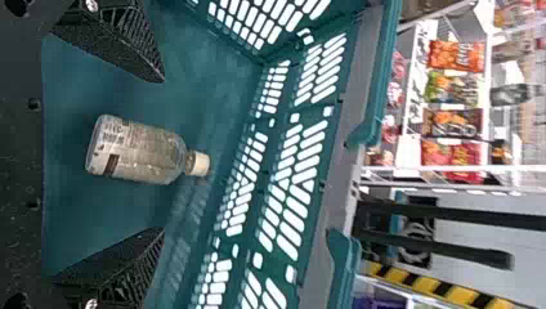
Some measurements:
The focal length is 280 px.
Guess the length of the beige-capped bottle @ (138, 151).
I'd put the beige-capped bottle @ (138, 151) at 139 millimeters.
I'd like the distance from the camera to the basket @ (71, 213).
That's 306 millimeters.
Please work out how wide the beige-capped bottle @ (138, 151) is.
61 millimeters
